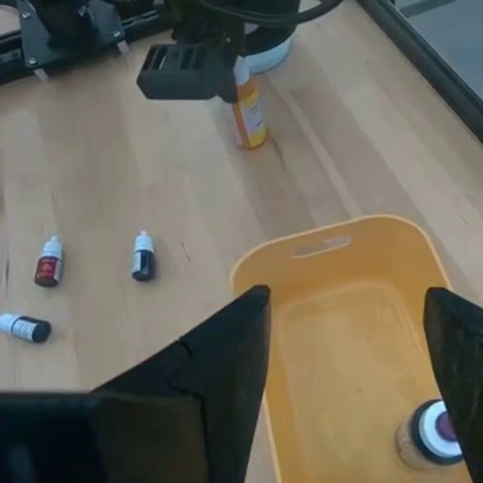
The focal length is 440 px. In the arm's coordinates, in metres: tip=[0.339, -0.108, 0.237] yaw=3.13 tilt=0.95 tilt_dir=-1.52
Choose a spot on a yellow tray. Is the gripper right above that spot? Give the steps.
Yellow tray: pixel (341, 290)
Spot straight below the gripper: (352, 450)
Gap right in the image ≈ -0.002 m
Gap up in the image ≈ 0.124 m
Image right, in the arm's axes = (cos(yaw), sin(yaw)) = (cos(3.13), sin(3.13)) = (-1.000, 0.012)
Image up, in the arm's axes = (-sin(yaw), cos(yaw)) = (-0.012, -1.000)
Move = gap right * image right + gap up * image up = -0.002 * (-1.000, 0.012) + 0.124 * (-0.012, -1.000) = (0.001, -0.124) m
New position = tip + move = (0.339, -0.108) + (0.001, -0.124) = (0.340, -0.232) m
Distance to move = sqrt(0.001^2 + (-0.124)^2) = 0.124 m
Lined up (within 0.02 m)? 0.124 >= 0.02, so no
